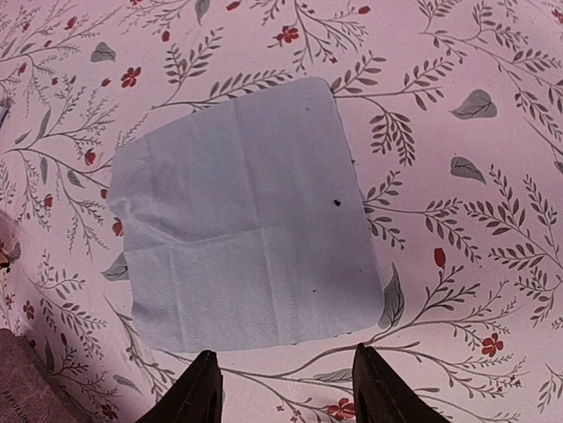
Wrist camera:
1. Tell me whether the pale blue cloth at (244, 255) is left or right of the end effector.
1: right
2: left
2
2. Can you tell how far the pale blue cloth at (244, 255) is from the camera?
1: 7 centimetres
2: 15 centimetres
2
